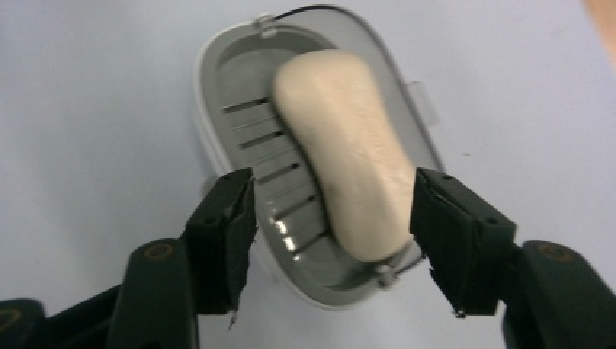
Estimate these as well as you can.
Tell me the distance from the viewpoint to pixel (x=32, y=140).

Approximately 0.16m

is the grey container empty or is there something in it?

there's something in it, a smooth cream-coloured bar.

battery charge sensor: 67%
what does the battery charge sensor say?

it says the battery is at 67%.

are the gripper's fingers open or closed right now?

the gripper is open, with a gap between its fingers.

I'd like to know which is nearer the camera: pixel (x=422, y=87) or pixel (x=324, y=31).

Pixel (x=324, y=31)

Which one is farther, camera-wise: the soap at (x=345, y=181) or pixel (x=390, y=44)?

Pixel (x=390, y=44)

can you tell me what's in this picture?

a cream, rounded bar that looks like soap sits in a grey oval dish with slots and a thin wire handle, on a pale surface with black gripper fingers in front.

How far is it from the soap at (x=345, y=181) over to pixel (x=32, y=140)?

Approximately 0.16m

